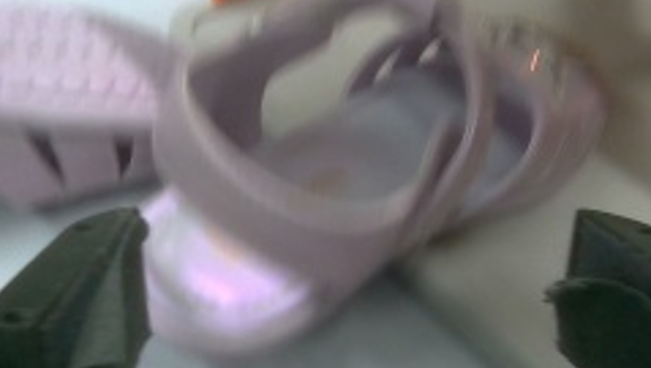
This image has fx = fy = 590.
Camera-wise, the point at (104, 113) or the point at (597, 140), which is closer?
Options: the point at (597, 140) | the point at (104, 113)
the point at (104, 113)
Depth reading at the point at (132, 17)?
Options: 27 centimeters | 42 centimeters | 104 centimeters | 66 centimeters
27 centimeters
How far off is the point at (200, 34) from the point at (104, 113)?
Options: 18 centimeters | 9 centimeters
9 centimeters
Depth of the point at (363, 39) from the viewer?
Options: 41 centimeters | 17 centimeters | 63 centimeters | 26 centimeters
26 centimeters
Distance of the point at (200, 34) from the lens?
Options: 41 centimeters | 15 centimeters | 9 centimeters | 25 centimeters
25 centimeters
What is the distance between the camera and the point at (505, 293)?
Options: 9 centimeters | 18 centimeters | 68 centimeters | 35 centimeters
18 centimeters
